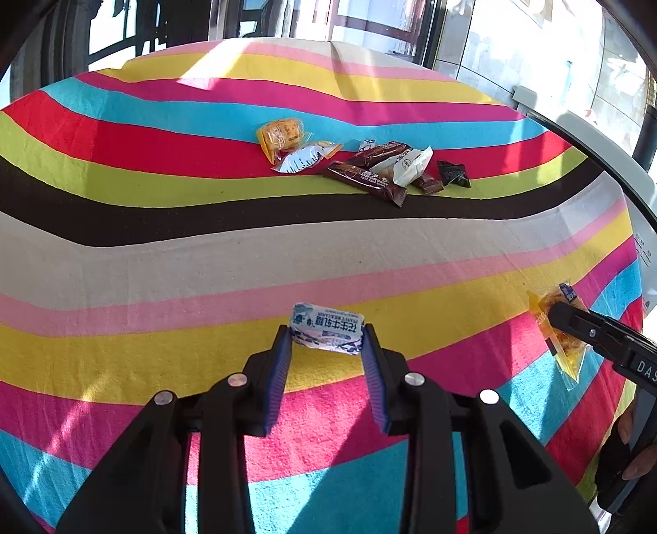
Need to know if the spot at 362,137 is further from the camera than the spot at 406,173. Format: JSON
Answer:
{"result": true}
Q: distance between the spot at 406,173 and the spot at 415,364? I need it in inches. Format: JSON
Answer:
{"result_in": 7.8}
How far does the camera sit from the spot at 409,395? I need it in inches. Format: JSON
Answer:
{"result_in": 2.8}
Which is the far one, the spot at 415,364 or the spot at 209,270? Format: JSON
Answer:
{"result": "spot at 209,270"}
